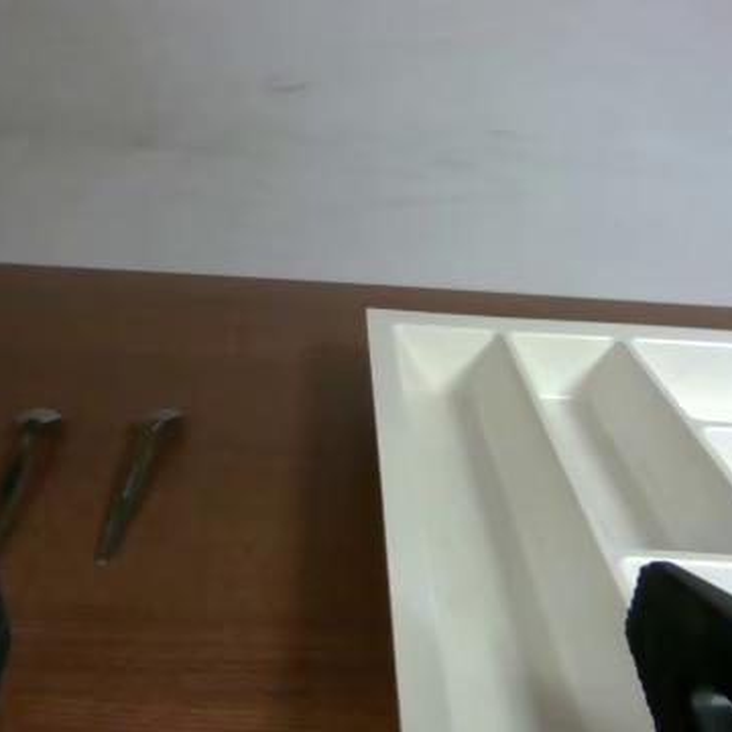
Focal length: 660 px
Where does the thin silver metal utensil seen at (39, 419) sit, left or right, with respect to the gripper?
A. right
B. left
B.
how far forward along the gripper's pointing direction is the thin silver metal utensil seen at (39, 419) relative to the finger tips
A. 0.157 meters
B. 0.281 meters
B.
